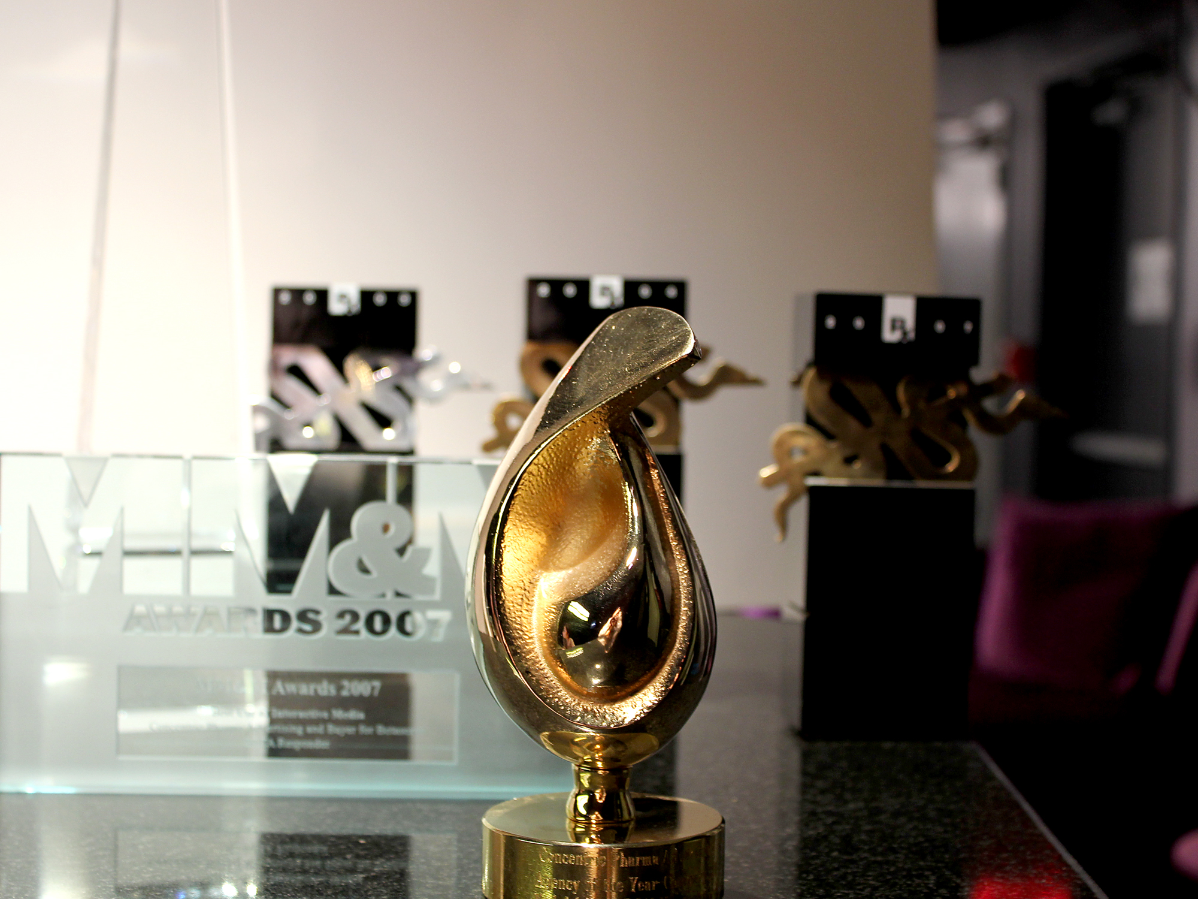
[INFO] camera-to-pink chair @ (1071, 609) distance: 3.60 m
